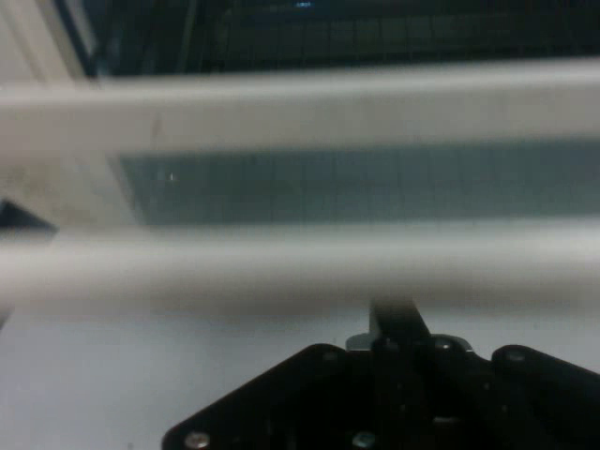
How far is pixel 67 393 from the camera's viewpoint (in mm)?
397

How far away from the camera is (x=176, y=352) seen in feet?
1.35

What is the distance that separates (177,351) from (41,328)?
0.11 m

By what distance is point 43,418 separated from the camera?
38.7cm

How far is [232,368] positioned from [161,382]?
4.9 cm

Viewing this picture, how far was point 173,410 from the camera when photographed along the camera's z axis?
1.259 ft

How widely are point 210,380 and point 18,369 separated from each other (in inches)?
5.53

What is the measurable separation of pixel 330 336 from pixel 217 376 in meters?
0.08

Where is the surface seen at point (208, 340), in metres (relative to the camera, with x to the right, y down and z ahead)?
(-0.067, 0.085, 0.415)

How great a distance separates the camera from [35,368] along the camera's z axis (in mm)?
410

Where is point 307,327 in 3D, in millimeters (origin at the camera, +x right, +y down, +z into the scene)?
(5, 76, 416)

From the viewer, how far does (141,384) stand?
397 mm

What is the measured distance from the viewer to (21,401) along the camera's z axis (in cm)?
39.5

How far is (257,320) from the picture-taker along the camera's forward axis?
0.42 meters

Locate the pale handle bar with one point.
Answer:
(300, 267)
